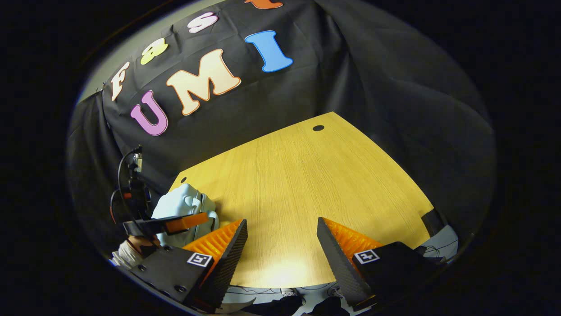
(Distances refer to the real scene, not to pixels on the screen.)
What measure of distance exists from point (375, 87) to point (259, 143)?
0.767 meters

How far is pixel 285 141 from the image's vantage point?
0.649m

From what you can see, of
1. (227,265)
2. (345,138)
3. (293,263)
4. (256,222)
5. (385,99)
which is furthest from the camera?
(385,99)

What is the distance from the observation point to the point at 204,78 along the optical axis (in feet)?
1.869

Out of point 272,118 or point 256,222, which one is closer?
point 256,222

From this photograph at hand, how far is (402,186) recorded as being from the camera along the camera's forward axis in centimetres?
27.3

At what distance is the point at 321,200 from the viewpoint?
0.351m

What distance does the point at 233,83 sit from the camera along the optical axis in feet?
2.045

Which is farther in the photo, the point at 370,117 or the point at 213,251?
the point at 370,117

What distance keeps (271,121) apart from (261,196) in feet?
1.648

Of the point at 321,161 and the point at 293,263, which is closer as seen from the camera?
the point at 293,263

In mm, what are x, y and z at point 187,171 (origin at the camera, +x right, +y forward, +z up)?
(-616, 815, -93)

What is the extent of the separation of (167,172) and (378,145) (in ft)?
5.161

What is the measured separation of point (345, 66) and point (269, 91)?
1.610 ft

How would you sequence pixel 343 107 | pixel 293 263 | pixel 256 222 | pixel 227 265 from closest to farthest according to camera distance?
1. pixel 227 265
2. pixel 293 263
3. pixel 256 222
4. pixel 343 107

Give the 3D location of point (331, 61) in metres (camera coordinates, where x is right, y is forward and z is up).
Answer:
(0.285, 0.601, 0.618)

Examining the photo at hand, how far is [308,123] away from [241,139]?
394mm

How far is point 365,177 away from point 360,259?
1.140 feet

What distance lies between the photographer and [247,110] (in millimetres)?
724

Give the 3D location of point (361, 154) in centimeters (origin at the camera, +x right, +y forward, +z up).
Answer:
(26.5, 42.4, 1.4)

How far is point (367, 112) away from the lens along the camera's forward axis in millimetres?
806

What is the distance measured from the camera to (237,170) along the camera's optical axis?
598 millimetres

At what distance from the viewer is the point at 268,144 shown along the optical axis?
2.272 ft
